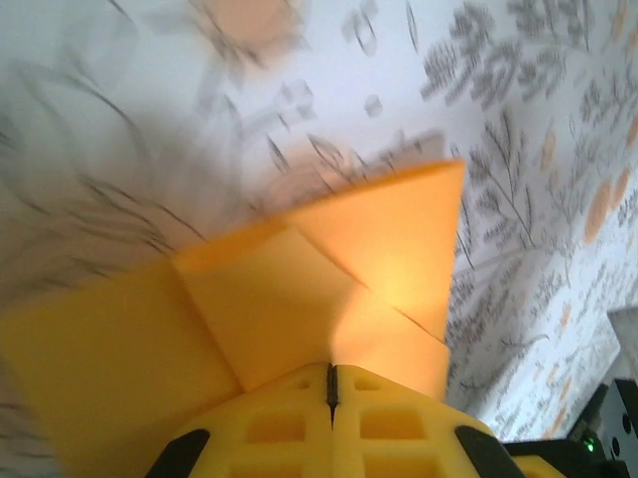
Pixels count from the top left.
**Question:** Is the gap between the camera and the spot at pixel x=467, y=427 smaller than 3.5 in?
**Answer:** yes

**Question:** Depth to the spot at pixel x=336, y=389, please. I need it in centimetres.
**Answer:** I'd estimate 7.6 cm.

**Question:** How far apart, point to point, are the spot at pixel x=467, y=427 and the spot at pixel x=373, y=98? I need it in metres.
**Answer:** That's roughly 0.064 m.

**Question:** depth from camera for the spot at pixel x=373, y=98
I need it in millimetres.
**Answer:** Somewhere near 81 mm.

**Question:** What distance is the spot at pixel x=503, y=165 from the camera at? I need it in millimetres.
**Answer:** Roughly 129 mm from the viewpoint.

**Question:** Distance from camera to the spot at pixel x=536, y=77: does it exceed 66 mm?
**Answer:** yes

